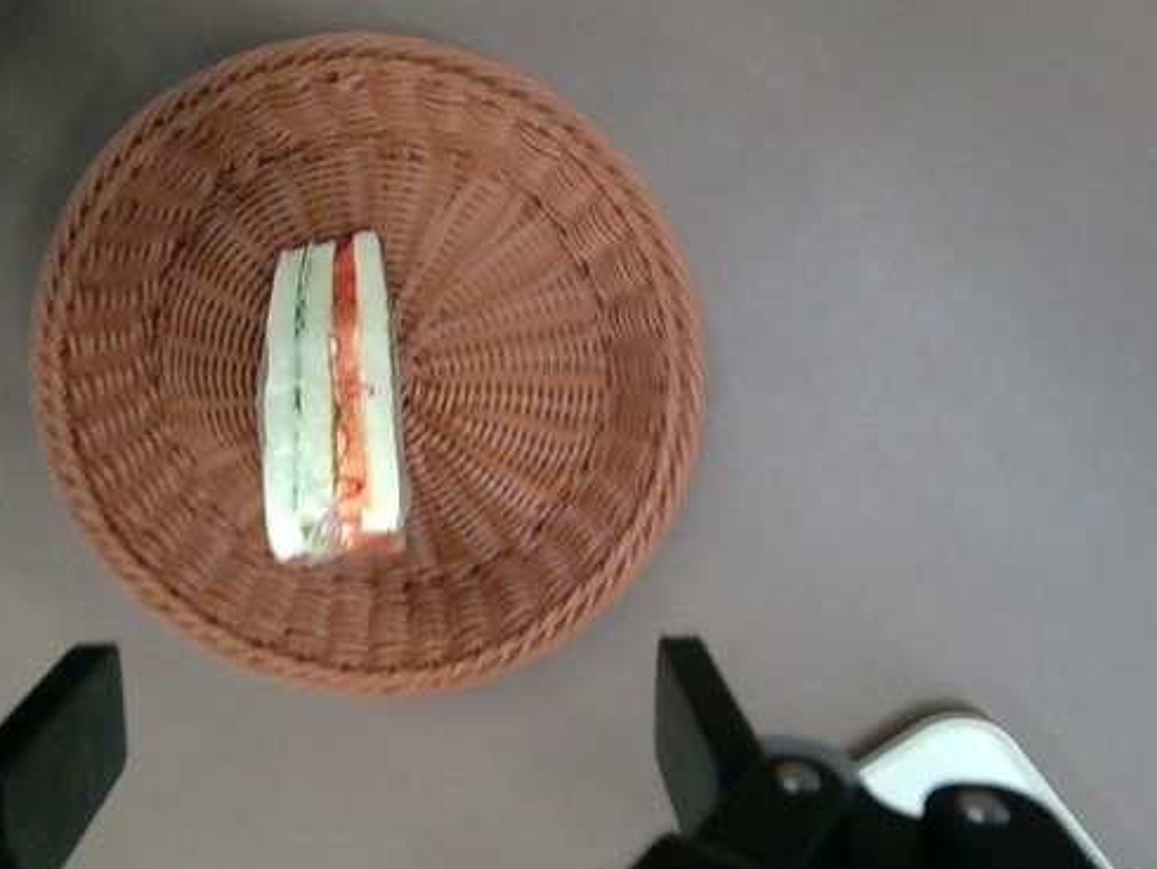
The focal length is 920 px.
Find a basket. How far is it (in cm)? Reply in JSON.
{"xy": [551, 360], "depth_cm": 43.1}
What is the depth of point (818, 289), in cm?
43.3
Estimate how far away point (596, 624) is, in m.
0.469
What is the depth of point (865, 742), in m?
0.474
